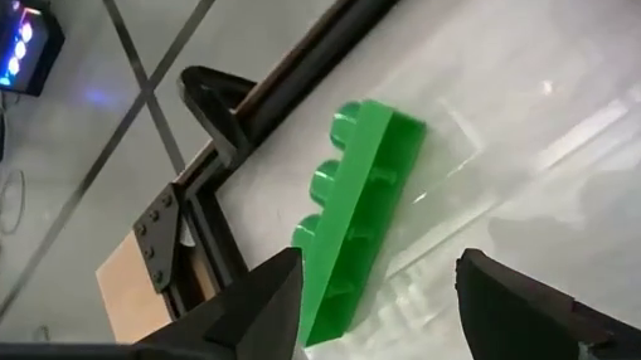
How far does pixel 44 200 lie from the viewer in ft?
8.053

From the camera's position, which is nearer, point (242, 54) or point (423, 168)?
point (423, 168)

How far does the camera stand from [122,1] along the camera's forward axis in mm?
2048

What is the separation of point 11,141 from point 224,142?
10.674 feet

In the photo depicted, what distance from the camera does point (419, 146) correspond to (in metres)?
0.208

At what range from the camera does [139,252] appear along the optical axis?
1.141 ft

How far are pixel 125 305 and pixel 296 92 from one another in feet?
0.822

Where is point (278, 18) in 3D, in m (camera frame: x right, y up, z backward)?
(-0.141, 0.551, -1.421)

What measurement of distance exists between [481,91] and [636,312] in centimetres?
11.3

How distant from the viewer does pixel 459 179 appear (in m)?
0.197

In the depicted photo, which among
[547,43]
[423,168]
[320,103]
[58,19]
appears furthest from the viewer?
[58,19]

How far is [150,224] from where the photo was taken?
310 mm

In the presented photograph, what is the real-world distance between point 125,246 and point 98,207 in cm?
195.5

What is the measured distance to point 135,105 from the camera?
1.930 metres

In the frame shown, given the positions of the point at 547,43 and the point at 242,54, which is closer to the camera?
the point at 547,43

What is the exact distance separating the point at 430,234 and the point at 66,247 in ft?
8.377

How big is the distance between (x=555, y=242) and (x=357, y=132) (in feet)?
0.332

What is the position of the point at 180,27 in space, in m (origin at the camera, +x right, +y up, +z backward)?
(-0.587, 0.642, -1.754)

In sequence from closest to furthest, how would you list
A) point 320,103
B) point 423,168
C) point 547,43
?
point 547,43 < point 423,168 < point 320,103

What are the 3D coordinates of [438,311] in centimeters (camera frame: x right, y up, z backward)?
(5.9, -6.5, -19.7)

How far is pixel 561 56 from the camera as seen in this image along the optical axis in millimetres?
175

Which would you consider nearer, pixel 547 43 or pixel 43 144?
pixel 547 43

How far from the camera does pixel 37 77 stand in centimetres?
251.1
